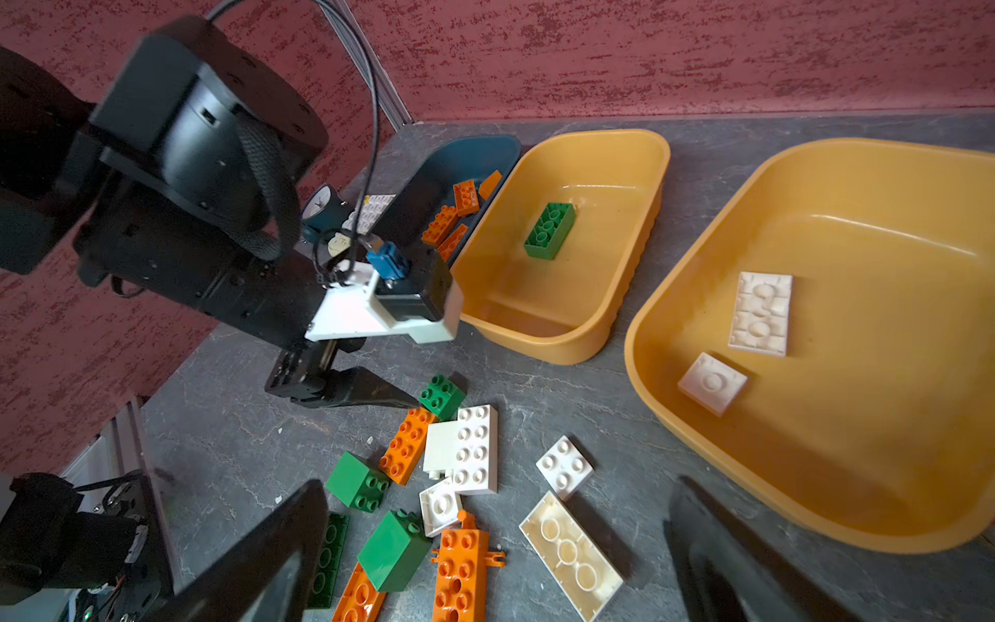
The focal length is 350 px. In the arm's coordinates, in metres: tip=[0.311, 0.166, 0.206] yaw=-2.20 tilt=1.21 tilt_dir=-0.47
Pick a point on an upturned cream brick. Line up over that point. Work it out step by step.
Upturned cream brick: at (570, 555)
Spot straight below the gripper: (599, 573)
Offset right in the picture ≈ -0.016 m
Offset up in the picture ≈ 0.010 m
Picture right, in the arm's axes = (cos(yaw), sin(yaw)) = (cos(-2.20), sin(-2.20)) = (-0.589, -0.808)
Picture up, in the arm's axes = (-sin(yaw), cos(yaw)) = (0.808, -0.589)
Move = offset right × picture right + offset up × picture up = -0.016 × (-0.589, -0.808) + 0.010 × (0.808, -0.589) = (0.018, 0.007) m
Goal = tip + move = (0.311, 0.166) + (0.018, 0.007) = (0.329, 0.173) m
Length of the move = √(0.018² + 0.007²) = 0.019 m
Lined up to begin with (within 0.02 m)? 0.019 < 0.02, so yes
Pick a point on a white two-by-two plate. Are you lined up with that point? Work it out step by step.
White two-by-two plate: at (564, 467)
Spot straight below the gripper: (599, 573)
Offset right in the picture ≈ -0.016 m
Offset up in the picture ≈ 0.063 m
Picture right, in the arm's axes = (cos(yaw), sin(yaw)) = (cos(-2.20), sin(-2.20)) = (-0.589, -0.808)
Picture up, in the arm's axes = (-sin(yaw), cos(yaw)) = (0.808, -0.589)
Move = offset right × picture right + offset up × picture up = -0.016 × (-0.589, -0.808) + 0.063 × (0.808, -0.589) = (0.060, -0.024) m
Goal = tip + move = (0.311, 0.166) + (0.060, -0.024) = (0.371, 0.142) m
Length of the move = √(0.060² + (-0.024)²) = 0.065 m
Lined up (within 0.02 m)? 0.065 ≥ 0.02, so no
